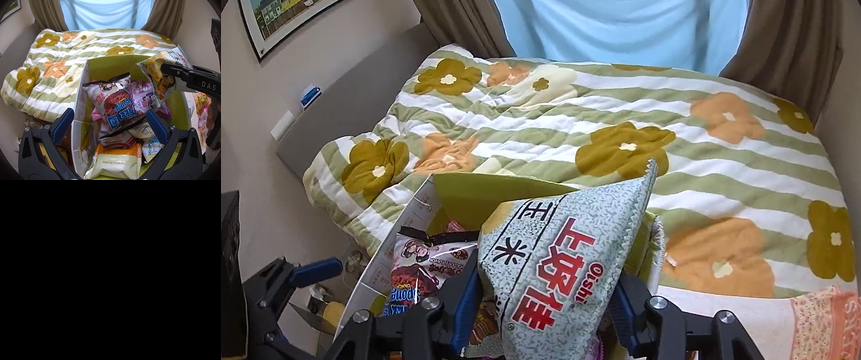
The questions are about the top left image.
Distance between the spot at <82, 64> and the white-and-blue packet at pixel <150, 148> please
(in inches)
25.7 in
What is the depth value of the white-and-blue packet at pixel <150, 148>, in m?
0.137 m
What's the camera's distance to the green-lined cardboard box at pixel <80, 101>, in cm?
17.0 cm
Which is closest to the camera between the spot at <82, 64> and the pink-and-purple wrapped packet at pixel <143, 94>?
the pink-and-purple wrapped packet at pixel <143, 94>
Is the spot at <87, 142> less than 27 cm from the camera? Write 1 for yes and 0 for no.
1
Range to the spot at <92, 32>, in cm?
81.4 cm
